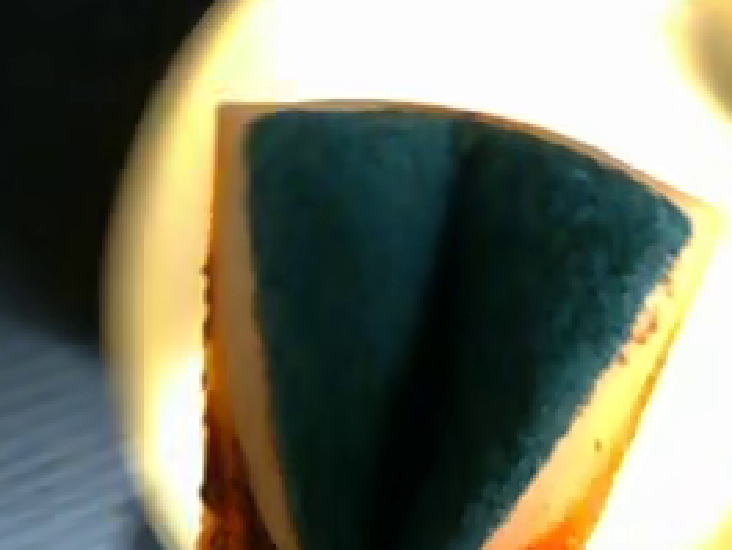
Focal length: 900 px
Query: what is distance of pixel (479, 4) to the camera
(Unit: m) Digits only.
Result: 0.214
Query: What's the depth of the sponge at (432, 341) in this frame, in m? Digits only.
Result: 0.086
Query: Which is nearest the camera out of pixel (12, 150) and pixel (578, 476)?
Result: pixel (578, 476)
Query: Depth reading at pixel (203, 222), in m? Digits only.
Result: 0.190
Query: Say which is nearer to the lens: pixel (628, 305) or pixel (528, 73).
Result: pixel (628, 305)
Query: depth of pixel (37, 299)
(Unit: m) Digits only.
Result: 0.177
Query: What distance is there between the sponge at (432, 341) and pixel (479, 4), in m? Digits only.
Result: 0.147
